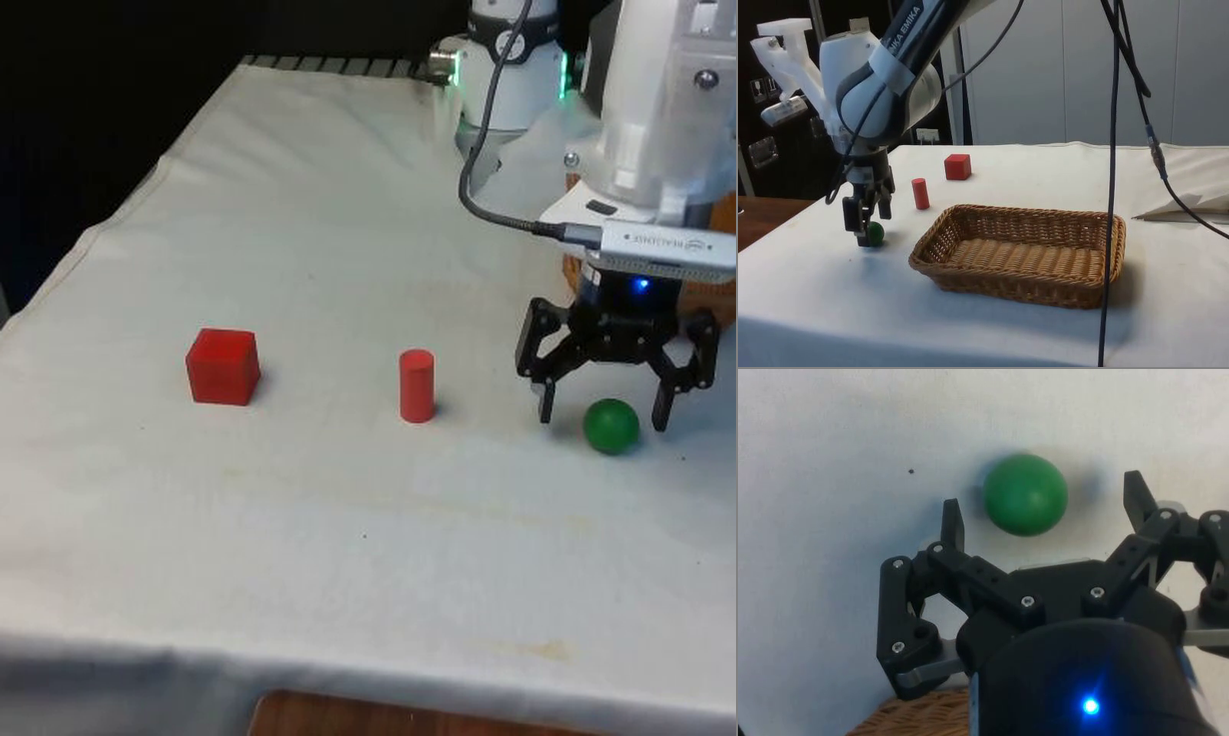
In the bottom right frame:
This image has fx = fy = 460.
Find the true width of the green ball at column 1026, row 494. (in cm)
=> Around 4.4 centimetres.
Depth to the green ball at column 1026, row 494, please. (in cm)
=> Around 22.6 centimetres.
